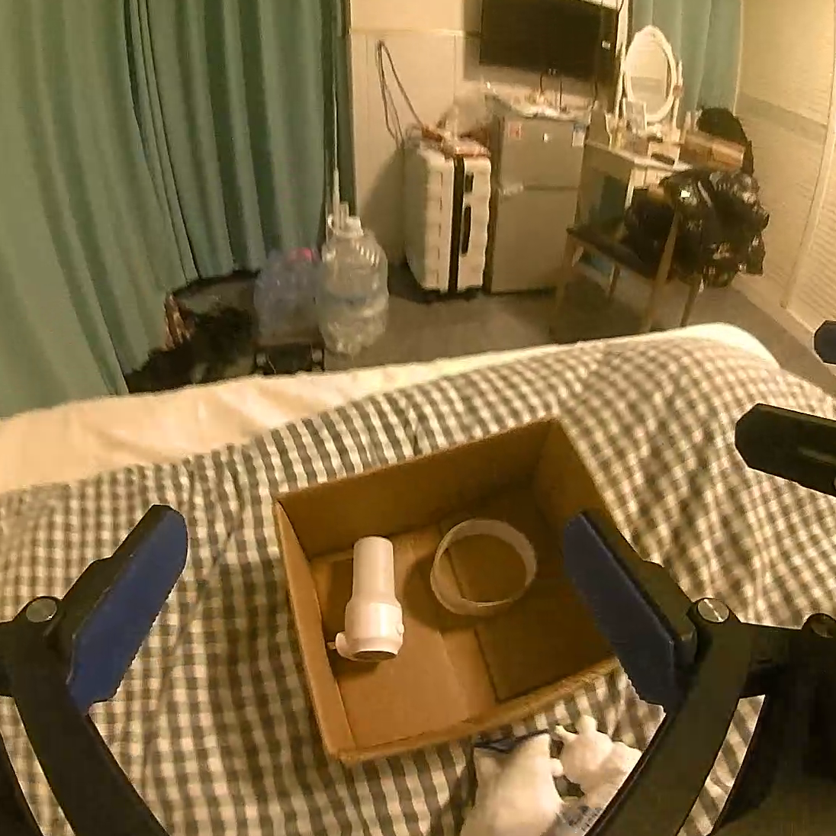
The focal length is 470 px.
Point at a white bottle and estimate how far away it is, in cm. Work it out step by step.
Pixel: (353, 292)
Edges: (352, 216), (352, 354)
Size in pixels = 354 - 216 = 138 px
Actual size ≈ 47.0 cm
Distance = focal length * actual size / size in pixels = 470 * 47.0 / 138 = 160.1 cm
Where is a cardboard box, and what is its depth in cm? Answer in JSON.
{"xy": [463, 677], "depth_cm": 30.7}
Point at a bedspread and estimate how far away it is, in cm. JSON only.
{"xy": [209, 725], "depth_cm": 26.3}
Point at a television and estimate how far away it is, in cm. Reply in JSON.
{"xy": [539, 30], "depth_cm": 154.8}
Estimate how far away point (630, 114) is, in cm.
175.4
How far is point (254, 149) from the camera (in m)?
1.656
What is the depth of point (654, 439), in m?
0.389
